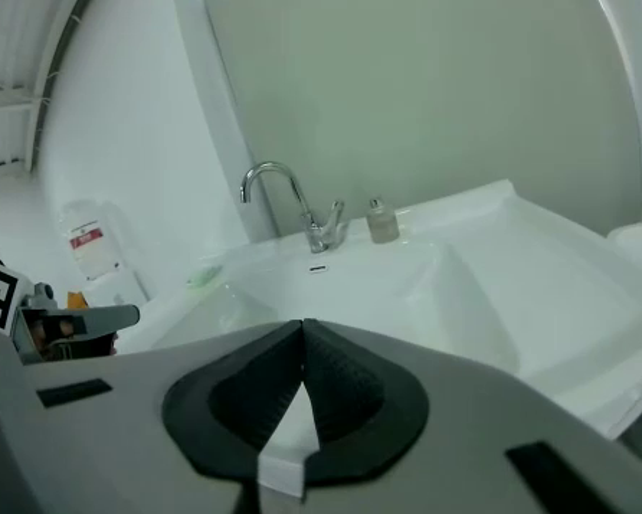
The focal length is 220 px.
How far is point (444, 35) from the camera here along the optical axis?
1.303 feet

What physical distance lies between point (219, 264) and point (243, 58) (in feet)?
2.549

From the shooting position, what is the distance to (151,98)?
0.547 m

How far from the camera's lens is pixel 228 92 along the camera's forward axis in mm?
626

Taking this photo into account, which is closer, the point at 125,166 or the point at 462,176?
the point at 462,176

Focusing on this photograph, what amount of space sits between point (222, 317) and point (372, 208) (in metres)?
0.482

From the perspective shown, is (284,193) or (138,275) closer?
(284,193)

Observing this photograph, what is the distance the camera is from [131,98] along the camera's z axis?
1.865ft

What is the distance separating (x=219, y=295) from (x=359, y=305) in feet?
1.274

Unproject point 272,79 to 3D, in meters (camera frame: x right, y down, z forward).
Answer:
(-0.159, -0.600, 0.578)

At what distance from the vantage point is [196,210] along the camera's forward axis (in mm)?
706

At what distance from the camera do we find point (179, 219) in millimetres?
753

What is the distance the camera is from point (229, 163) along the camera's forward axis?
638mm

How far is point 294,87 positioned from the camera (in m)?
0.577

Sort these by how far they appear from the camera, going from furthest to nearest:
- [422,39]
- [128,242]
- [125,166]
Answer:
1. [128,242]
2. [125,166]
3. [422,39]

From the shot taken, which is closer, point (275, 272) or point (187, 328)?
point (187, 328)

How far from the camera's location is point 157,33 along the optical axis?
0.418 m

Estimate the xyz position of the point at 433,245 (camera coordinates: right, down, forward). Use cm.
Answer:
(24.0, -1.8, 44.2)

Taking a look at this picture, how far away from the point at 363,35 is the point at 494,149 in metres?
0.535

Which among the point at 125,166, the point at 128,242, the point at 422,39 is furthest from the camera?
the point at 128,242

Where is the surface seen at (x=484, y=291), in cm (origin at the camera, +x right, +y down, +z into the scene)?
(22.8, 5.6, 27.5)

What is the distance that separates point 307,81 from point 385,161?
37.0 centimetres

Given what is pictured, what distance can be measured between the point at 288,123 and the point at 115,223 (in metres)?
1.187
